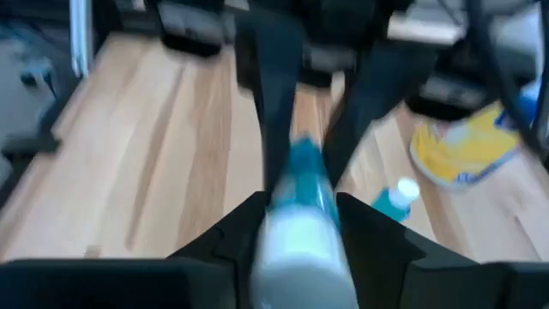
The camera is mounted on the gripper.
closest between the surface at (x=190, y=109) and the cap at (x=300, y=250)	the cap at (x=300, y=250)
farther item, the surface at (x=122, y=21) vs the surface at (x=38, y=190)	the surface at (x=122, y=21)
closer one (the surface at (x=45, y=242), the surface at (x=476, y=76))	the surface at (x=476, y=76)
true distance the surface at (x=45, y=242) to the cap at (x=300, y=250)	341mm
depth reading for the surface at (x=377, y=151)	414mm
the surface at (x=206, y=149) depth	380mm
